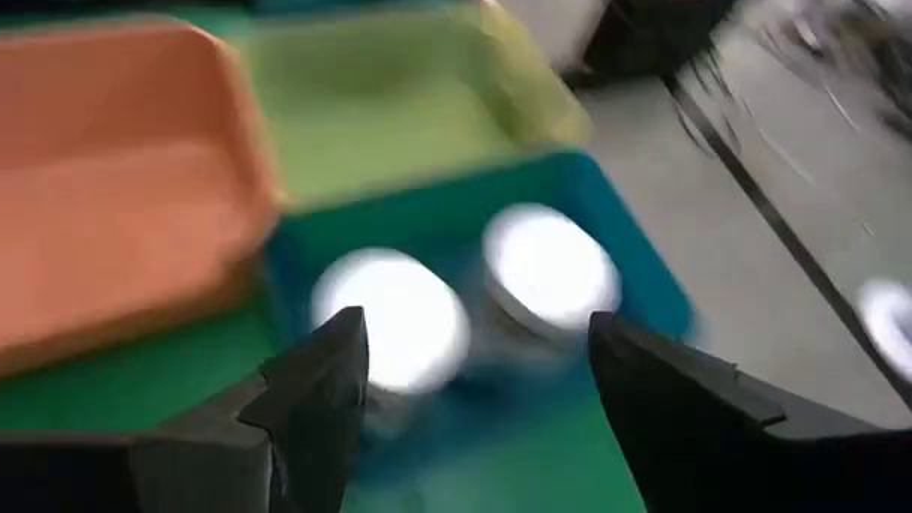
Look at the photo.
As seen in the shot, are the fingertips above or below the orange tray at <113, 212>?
below
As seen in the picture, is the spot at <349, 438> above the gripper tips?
no
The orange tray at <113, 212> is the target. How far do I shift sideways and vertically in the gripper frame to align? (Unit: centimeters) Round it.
left: 19 cm; down: 2 cm
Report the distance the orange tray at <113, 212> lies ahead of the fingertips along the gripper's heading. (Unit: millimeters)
165 mm
